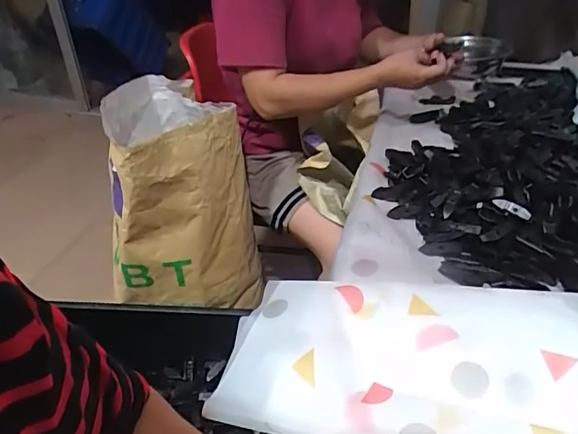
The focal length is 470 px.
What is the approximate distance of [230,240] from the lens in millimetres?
881

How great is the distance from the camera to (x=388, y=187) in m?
0.687

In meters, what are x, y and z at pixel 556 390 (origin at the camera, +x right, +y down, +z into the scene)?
(0.221, 0.144, 0.386)

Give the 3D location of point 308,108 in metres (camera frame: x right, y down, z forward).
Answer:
(0.034, -0.189, 0.809)

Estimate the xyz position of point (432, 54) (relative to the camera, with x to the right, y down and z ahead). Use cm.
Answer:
(24.1, -27.3, 78.5)

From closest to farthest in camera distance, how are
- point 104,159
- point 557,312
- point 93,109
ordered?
point 557,312
point 104,159
point 93,109

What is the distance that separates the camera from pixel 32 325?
222mm

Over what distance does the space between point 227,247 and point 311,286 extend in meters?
0.401

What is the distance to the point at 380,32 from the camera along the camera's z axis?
0.981 metres

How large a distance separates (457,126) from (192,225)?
1.639ft

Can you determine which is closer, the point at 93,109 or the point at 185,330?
the point at 185,330

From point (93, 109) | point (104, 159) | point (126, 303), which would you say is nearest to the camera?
point (126, 303)

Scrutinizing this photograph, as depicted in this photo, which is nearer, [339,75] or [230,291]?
[339,75]

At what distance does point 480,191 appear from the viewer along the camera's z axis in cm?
60.4

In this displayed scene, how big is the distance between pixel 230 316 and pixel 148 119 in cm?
48.0

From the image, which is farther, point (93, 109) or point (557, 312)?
point (93, 109)

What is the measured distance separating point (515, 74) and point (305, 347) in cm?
87.8

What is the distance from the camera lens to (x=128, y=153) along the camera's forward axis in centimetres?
68.9

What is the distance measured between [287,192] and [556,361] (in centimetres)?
60.1

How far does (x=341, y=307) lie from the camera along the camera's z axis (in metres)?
0.461

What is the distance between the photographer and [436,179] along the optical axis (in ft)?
2.170

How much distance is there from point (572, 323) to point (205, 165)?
569 millimetres

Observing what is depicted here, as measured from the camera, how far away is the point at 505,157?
2.022ft
